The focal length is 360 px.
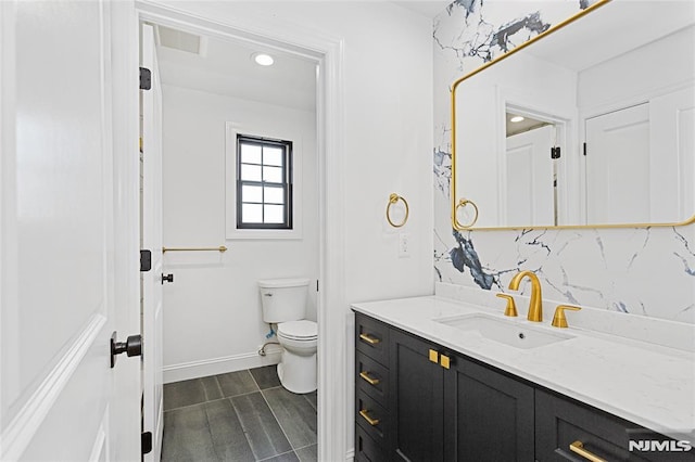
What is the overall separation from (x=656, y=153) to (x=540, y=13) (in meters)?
0.79

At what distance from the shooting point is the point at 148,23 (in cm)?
160

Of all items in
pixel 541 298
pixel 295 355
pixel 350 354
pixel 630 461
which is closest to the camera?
pixel 630 461

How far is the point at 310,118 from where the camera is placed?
136 inches

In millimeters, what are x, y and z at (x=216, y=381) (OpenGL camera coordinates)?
(-1052, -1209, -2871)

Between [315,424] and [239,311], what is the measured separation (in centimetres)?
124

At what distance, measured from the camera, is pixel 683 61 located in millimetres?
1128

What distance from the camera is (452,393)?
47.9 inches

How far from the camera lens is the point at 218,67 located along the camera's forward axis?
2.56m

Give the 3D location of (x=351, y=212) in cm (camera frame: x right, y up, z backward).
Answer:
(2, 10, -184)

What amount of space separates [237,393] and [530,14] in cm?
293

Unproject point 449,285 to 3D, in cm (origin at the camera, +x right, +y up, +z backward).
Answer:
(56, -30, -198)

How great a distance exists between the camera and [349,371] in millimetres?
1821

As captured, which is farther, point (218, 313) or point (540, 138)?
point (218, 313)

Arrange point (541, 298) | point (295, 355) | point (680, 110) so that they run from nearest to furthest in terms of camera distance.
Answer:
point (680, 110) → point (541, 298) → point (295, 355)

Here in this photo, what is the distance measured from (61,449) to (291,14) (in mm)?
1817

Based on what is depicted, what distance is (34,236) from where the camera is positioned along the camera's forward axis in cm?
38

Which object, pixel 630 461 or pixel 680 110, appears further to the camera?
pixel 680 110

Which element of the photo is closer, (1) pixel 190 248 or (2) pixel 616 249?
(2) pixel 616 249

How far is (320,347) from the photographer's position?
182cm

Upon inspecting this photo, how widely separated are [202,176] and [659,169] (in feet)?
9.40

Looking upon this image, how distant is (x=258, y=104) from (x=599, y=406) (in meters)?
3.16

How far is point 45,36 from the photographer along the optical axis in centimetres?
42
